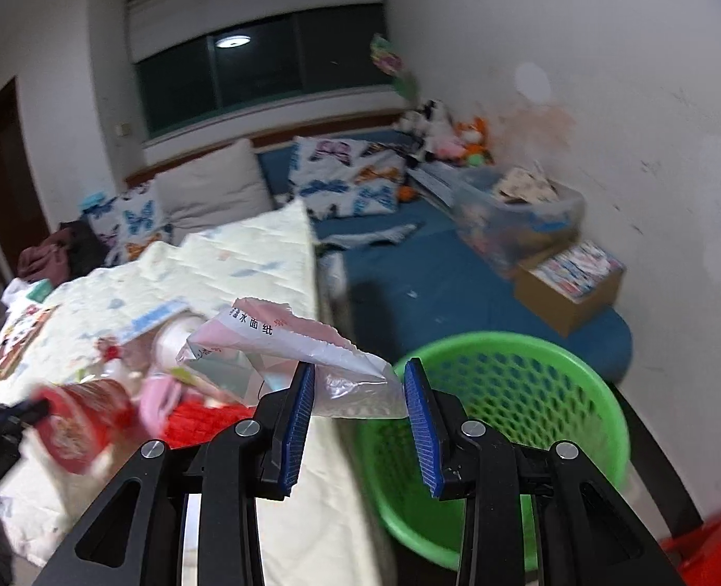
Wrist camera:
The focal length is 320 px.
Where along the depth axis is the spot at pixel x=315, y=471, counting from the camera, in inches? 8.6 in
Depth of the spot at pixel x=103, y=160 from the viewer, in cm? 144.2 cm
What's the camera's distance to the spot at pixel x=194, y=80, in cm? 187.3 cm
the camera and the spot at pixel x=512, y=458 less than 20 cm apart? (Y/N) Y
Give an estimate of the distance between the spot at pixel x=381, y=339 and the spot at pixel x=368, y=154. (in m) 1.118 m
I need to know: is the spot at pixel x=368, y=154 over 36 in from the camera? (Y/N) Y
